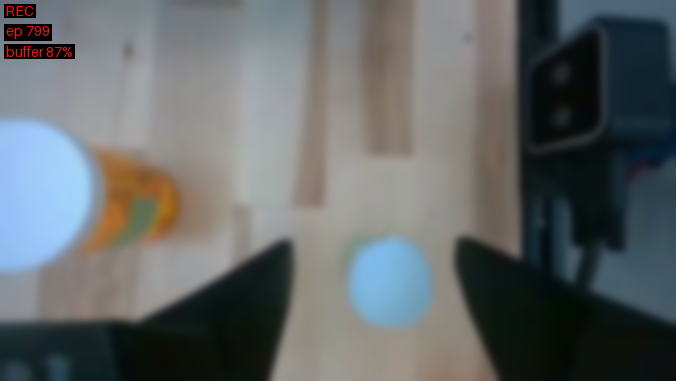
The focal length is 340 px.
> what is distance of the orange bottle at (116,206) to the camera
4.5 in.
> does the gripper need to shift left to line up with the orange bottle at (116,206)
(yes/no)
Yes.
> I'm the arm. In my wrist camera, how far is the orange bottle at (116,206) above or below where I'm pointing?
Up 0.5 in.
